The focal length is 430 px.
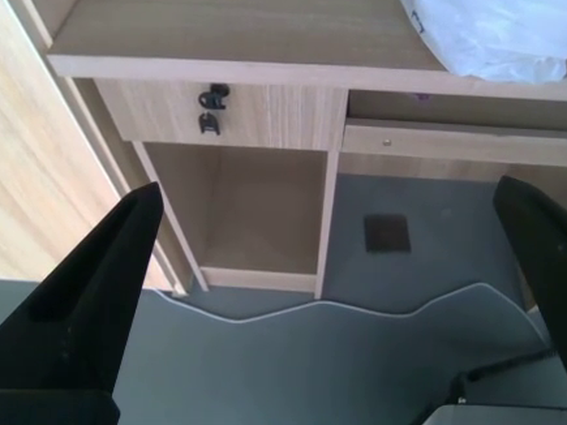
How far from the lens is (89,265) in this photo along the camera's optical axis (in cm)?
9.6

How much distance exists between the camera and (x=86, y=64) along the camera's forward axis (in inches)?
18.42

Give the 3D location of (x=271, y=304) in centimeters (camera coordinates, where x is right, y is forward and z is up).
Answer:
(-3.0, 105.7, -22.2)

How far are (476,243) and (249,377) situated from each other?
66.7 cm

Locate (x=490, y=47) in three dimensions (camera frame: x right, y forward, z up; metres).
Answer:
(0.188, 0.399, 0.150)

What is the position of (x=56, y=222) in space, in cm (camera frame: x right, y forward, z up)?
(-39.9, 77.0, -1.8)

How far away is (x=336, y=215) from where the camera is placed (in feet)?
3.94

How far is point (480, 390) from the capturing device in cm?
94.0

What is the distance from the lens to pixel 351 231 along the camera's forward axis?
117.0 cm

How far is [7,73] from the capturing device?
1.633ft

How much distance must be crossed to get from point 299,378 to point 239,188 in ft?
1.54

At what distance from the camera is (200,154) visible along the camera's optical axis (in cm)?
91.1

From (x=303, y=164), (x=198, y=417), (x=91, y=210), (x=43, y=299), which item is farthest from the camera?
(x=303, y=164)

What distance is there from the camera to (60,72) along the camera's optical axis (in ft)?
1.57

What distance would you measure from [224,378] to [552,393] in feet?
2.31

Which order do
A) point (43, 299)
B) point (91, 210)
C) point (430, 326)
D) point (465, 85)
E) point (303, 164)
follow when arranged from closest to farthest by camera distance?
point (43, 299) < point (465, 85) < point (91, 210) < point (430, 326) < point (303, 164)

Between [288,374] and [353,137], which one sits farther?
[288,374]

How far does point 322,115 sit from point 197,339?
68.0 cm

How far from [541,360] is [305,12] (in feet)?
3.00

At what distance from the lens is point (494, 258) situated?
3.666ft

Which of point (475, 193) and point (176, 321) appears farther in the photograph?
point (475, 193)

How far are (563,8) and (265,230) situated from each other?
29.50 inches

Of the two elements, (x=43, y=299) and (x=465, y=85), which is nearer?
(x=43, y=299)
